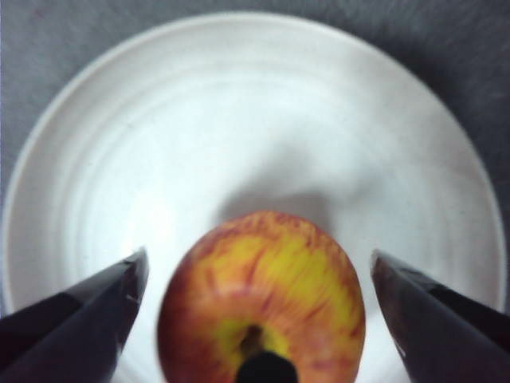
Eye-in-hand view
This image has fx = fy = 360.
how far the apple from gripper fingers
Roughly 3.8 centimeters.
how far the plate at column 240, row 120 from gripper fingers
Roughly 6.3 centimeters.
